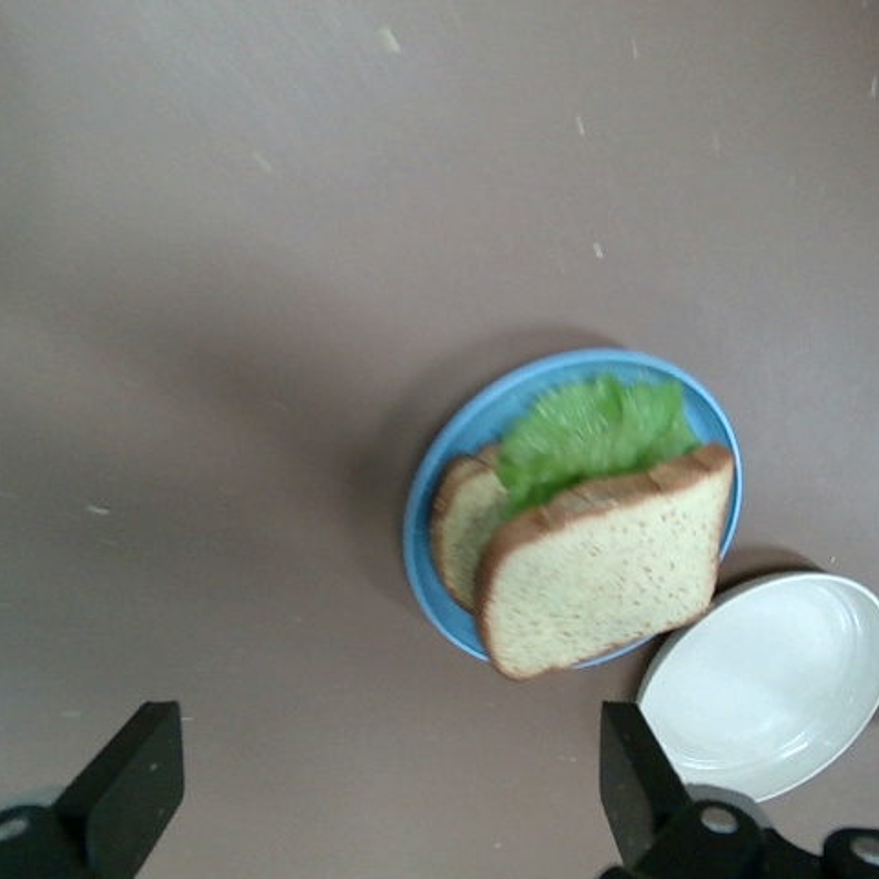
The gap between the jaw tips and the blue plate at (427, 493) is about 21.3 centimetres.
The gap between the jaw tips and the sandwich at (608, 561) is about 20.3 centimetres.
